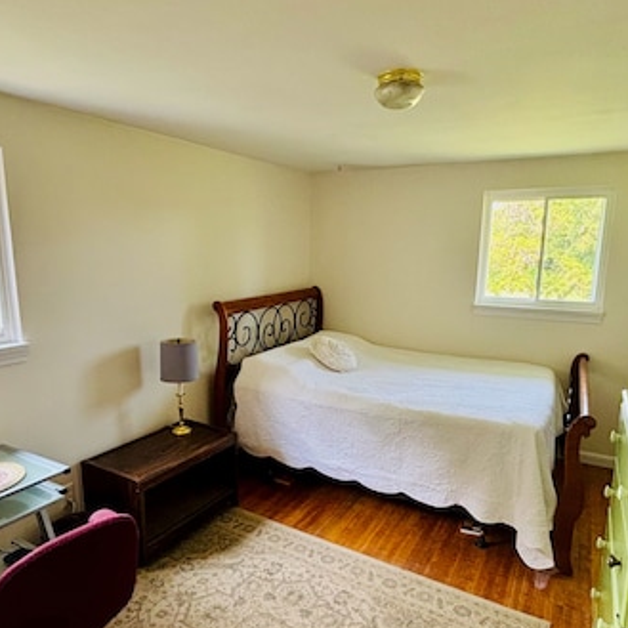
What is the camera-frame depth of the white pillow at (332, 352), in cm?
363.9
